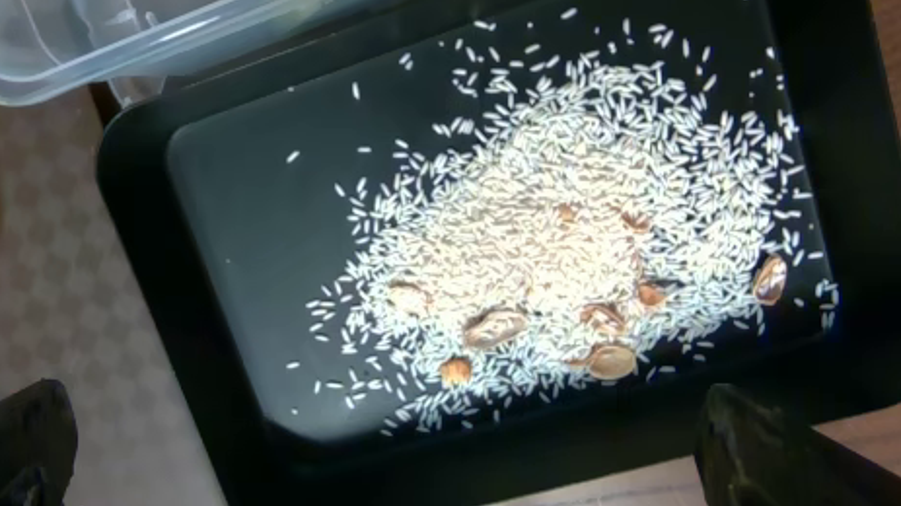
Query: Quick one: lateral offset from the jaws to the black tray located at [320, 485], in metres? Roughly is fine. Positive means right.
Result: -0.03
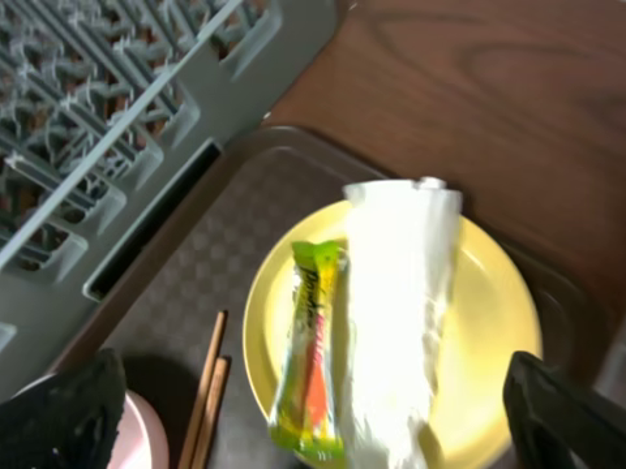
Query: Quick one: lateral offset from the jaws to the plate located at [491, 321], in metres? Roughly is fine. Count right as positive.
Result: +0.12
